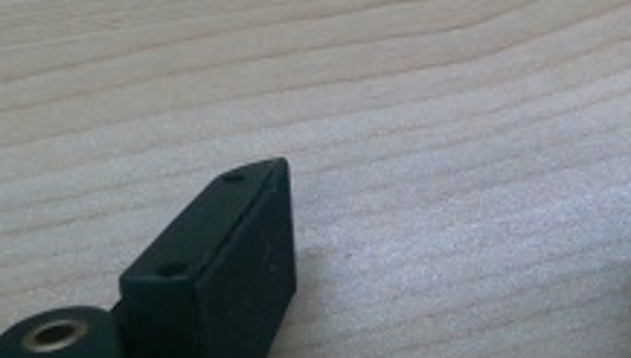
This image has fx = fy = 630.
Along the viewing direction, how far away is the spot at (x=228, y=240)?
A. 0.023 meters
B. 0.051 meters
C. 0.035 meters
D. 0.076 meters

D. 0.076 meters

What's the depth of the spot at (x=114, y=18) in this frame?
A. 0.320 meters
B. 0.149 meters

B. 0.149 meters

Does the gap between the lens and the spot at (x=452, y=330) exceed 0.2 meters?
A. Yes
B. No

B. No

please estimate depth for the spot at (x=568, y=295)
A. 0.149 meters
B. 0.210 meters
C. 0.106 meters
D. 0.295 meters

C. 0.106 meters

